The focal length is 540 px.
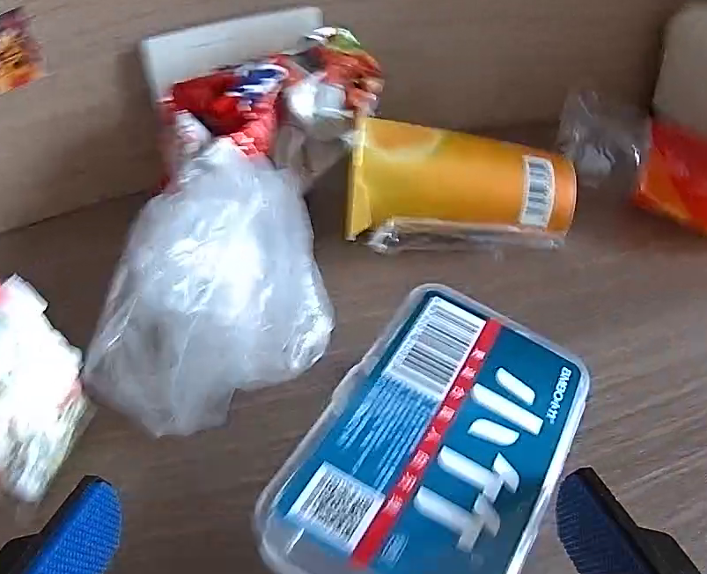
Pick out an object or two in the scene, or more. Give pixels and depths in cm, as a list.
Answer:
- plastic box (428,467): 10.9 cm

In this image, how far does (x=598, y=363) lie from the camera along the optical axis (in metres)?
0.17

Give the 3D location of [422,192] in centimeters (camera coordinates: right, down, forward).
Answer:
(2.6, -3.5, 19.9)

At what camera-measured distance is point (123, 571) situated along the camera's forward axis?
126 mm

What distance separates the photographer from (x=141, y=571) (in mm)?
126

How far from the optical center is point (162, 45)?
0.744ft

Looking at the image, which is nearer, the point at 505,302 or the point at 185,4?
the point at 505,302

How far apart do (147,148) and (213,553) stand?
21.1cm

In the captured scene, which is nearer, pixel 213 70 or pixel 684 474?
pixel 684 474

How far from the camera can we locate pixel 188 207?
0.17 metres

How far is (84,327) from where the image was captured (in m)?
0.20

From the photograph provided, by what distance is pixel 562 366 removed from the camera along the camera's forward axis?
0.435 feet

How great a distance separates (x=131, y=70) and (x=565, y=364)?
233 millimetres

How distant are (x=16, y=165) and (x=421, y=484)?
0.871ft

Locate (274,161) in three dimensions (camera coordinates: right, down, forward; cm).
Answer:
(-3.2, -5.1, 21.4)

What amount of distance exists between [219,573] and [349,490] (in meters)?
0.05

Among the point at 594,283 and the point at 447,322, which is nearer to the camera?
the point at 447,322

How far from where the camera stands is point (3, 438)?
131 millimetres
